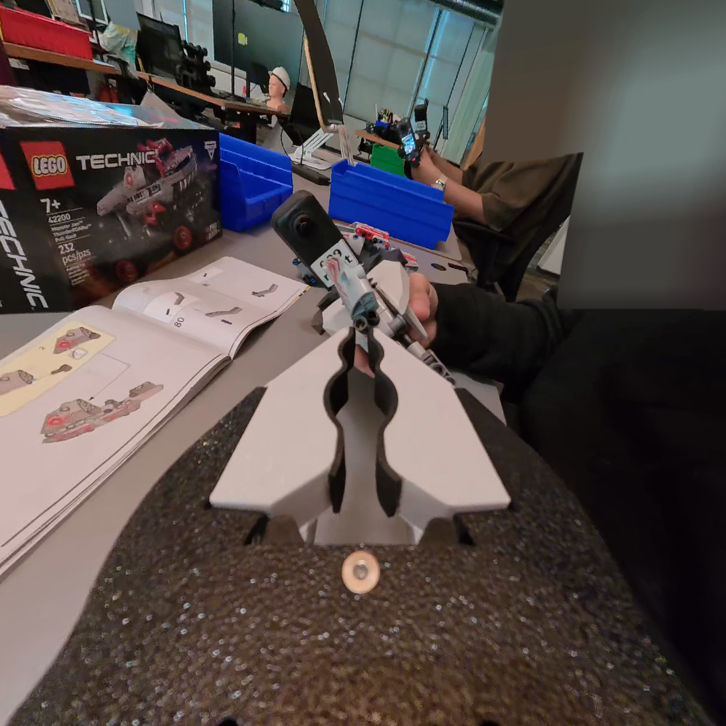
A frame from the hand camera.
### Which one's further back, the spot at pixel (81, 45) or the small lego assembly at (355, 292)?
spot at pixel (81, 45)

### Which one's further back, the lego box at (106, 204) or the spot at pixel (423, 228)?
spot at pixel (423, 228)

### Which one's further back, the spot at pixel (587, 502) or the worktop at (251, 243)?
worktop at (251, 243)

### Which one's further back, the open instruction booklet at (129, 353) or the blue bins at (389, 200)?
blue bins

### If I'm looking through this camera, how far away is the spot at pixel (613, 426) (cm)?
25.0

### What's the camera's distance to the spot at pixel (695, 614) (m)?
0.176

